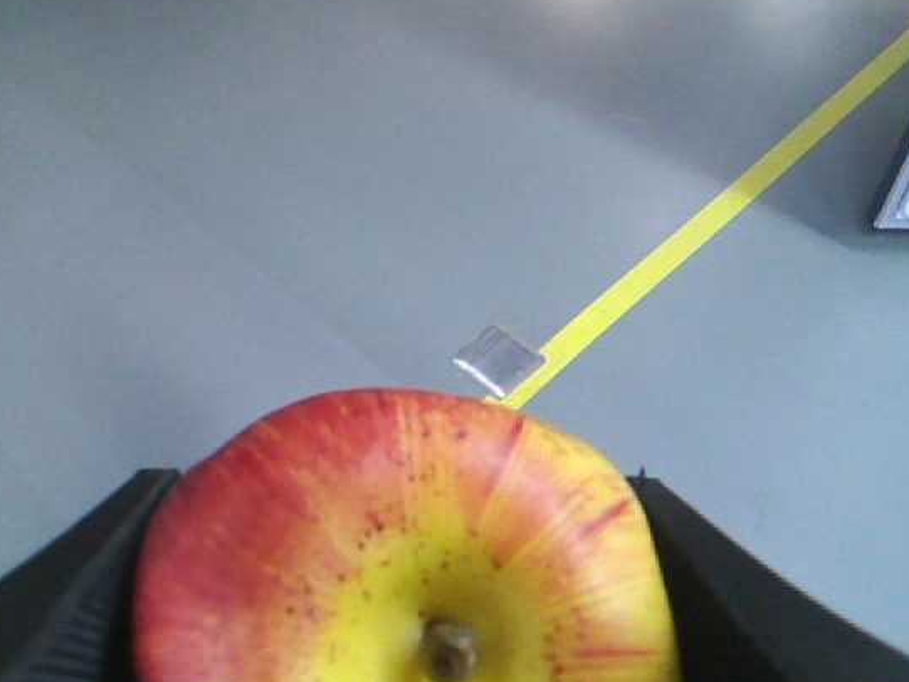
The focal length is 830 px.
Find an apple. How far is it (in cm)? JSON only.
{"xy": [399, 571], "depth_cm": 9.9}
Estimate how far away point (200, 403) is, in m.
1.381
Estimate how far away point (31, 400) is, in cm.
141.3
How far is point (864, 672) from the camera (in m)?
0.075
